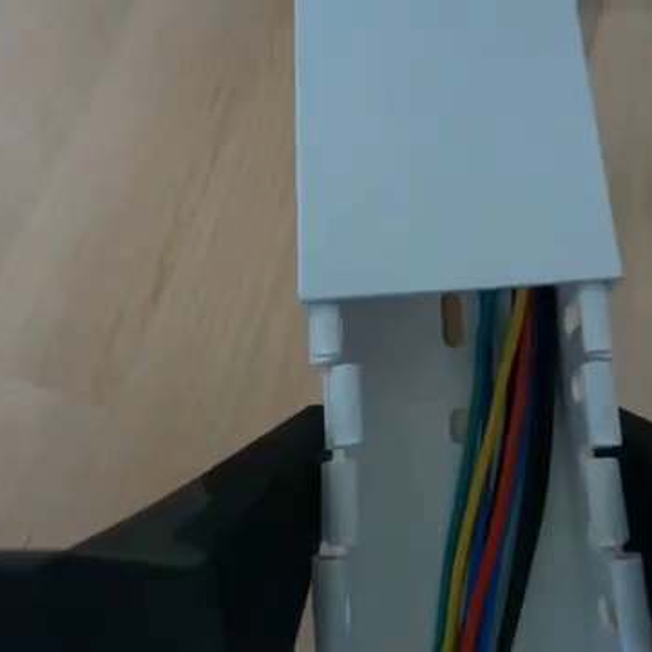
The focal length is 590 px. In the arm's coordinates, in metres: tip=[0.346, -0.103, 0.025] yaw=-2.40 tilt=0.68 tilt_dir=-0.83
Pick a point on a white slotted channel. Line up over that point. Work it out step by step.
White slotted channel: pixel (397, 480)
Where the gripper would land: (466, 437)
Gap right in the image ≈ -0.013 m
Gap up in the image ≈ -0.008 m
Image right, in the arm's axes = (cos(yaw), sin(yaw)) = (cos(-2.40), sin(-2.40)) = (-0.737, -0.675)
Image up, in the arm's axes = (-sin(yaw), cos(yaw)) = (0.675, -0.737)
Move = gap right × image right + gap up × image up = -0.013 × (-0.737, -0.675) + (-0.008) × (0.675, -0.737) = (0.004, 0.015) m
Target = tip + move = (0.346, -0.103) + (0.004, 0.015) = (0.350, -0.088) m
Length of the move = √(0.004² + 0.015²) = 0.016 m
Already lined up (within 0.02 m)? 0.016 < 0.02, so yes
